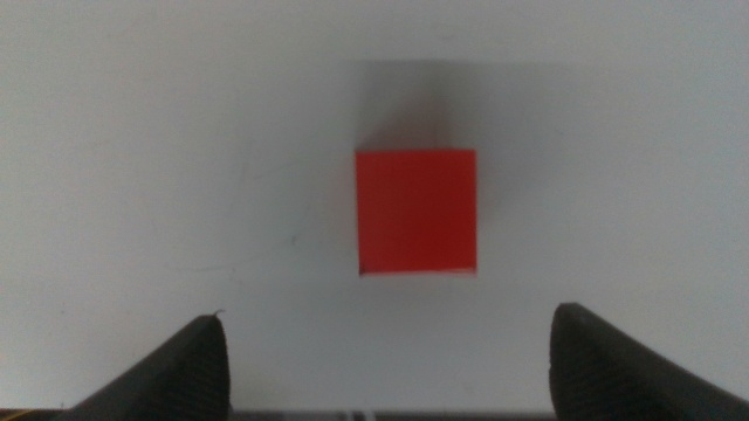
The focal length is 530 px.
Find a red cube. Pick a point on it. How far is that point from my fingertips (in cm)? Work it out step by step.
Where the fingertips would meet: pixel (391, 348), depth: about 11.9 cm
Red cube: pixel (416, 212), depth: about 20.2 cm
Forward = object depth - fingertip depth = 20.2 - 11.9 = 8.3 cm
Right of the fingertips: about 1.2 cm
Down from the fingertips: about -3.1 cm
Straight-line distance = sqrt(forward^2 + right^2 + down^2) = sqrt(8.3^2 + 1.2^2 + (-3.1)^2) = 8.9 cm
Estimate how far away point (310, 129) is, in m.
0.25
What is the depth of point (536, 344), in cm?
26.9
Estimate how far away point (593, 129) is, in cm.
25.6
